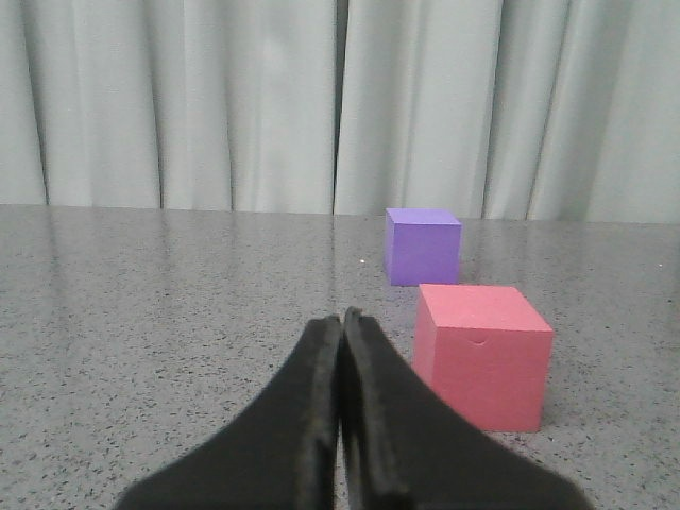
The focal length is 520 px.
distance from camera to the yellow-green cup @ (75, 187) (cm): No yellow-green cup in view.
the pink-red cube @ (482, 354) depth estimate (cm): 26.7
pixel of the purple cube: (423, 244)
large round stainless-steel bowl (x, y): Not in frame.
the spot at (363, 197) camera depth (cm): 73.7
